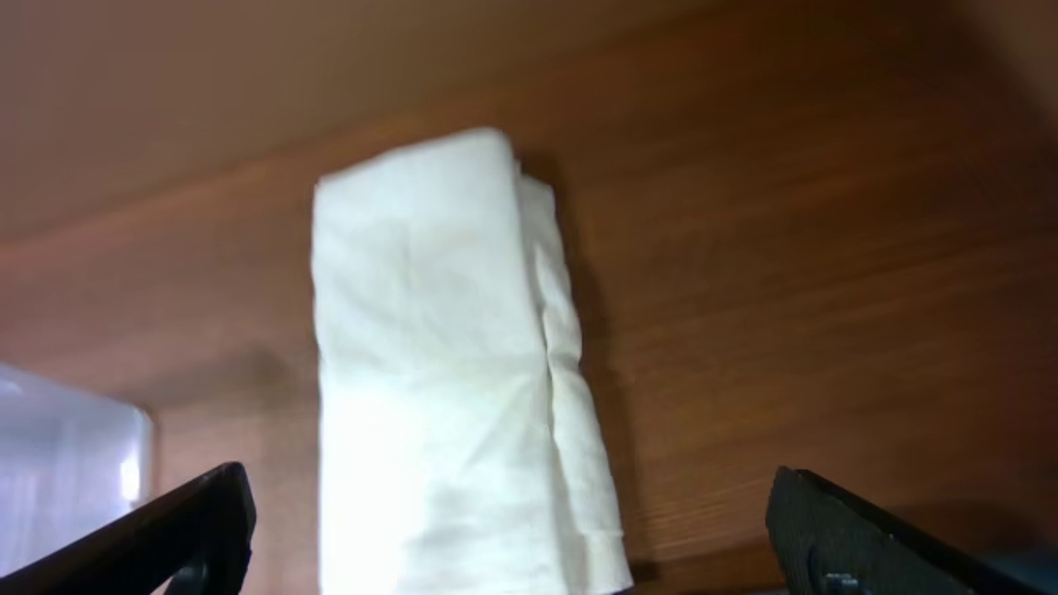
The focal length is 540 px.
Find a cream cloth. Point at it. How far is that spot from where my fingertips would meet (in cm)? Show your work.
Where the fingertips would meet: pixel (523, 492), depth ≈ 9.5 cm
Cream cloth: pixel (468, 501), depth ≈ 29.9 cm
Forward = object depth − fingertip depth = 29.9 − 9.5 = 20.4 cm
Right of the fingertips ≈ -3.1 cm
Down from the fingertips ≈ 8.0 cm
Total distance = √(forward² + right² + down²) = √(20.4² + (-3.1)² + 8.0²) = 22.1 cm
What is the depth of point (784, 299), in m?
0.35
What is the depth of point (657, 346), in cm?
35.2
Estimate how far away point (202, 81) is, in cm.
39.7
